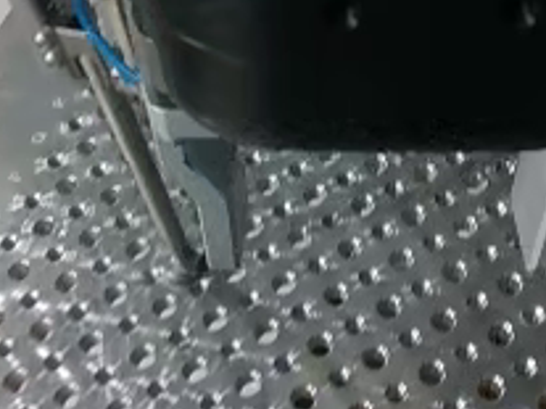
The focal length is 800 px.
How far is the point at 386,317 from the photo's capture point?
0.936 ft

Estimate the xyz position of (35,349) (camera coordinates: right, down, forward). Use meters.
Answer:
(-0.085, 0.052, 0.295)

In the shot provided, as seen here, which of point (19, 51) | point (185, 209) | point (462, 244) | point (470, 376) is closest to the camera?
point (470, 376)

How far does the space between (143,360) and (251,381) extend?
0.136ft

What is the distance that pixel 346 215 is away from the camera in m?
0.31

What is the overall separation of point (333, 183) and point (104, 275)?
0.312 ft

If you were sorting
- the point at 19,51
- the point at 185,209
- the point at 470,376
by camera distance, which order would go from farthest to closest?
the point at 19,51
the point at 185,209
the point at 470,376

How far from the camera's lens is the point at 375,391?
27.0cm

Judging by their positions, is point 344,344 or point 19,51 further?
point 19,51

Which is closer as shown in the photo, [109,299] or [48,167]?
[109,299]

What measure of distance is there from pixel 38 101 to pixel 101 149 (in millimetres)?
42

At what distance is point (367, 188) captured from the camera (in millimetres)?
315

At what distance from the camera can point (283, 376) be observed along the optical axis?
27.8 centimetres

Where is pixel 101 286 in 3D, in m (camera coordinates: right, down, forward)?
(-0.064, 0.031, 0.306)

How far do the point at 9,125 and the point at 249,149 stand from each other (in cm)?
10.7

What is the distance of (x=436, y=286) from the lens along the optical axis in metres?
0.29

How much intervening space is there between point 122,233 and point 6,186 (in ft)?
0.19

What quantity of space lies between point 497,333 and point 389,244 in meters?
0.05

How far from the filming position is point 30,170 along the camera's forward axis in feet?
1.11

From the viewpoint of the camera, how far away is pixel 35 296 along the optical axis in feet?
1.01

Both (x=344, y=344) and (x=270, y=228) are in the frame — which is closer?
(x=344, y=344)

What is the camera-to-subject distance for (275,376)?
27.8 centimetres

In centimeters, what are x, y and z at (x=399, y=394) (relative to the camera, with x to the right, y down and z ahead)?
(4.3, 6.5, 27.1)
